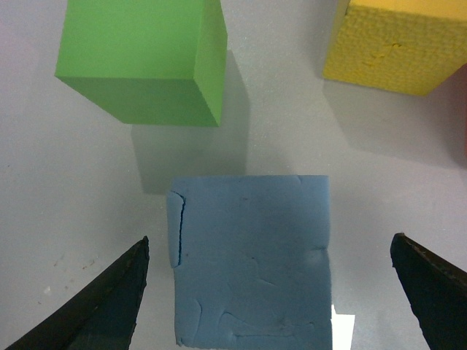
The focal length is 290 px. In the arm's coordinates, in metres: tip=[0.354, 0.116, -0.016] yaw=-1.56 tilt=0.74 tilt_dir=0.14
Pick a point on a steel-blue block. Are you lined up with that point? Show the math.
Steel-blue block: at (252, 258)
Spot straight below the gripper: (257, 243)
Offset right in the picture ≈ -0.002 m
Offset up in the picture ≈ -0.006 m
Picture right, in the arm's axes = (cos(yaw), sin(yaw)) = (cos(-1.56), sin(-1.56)) = (0.011, -1.000)
Picture up, in the arm's axes = (-sin(yaw), cos(yaw)) = (1.000, 0.011)
Move = offset right × picture right + offset up × picture up = -0.002 × (0.011, -1.000) + (-0.006) × (1.000, 0.011) = (-0.006, 0.002) m
Target = tip + move = (0.354, 0.116) + (-0.006, 0.002) = (0.348, 0.118) m
Length of the move = √((-0.006)² + 0.002²) = 0.006 m
Lined up (within 0.02 m)? 0.006 < 0.02, so yes
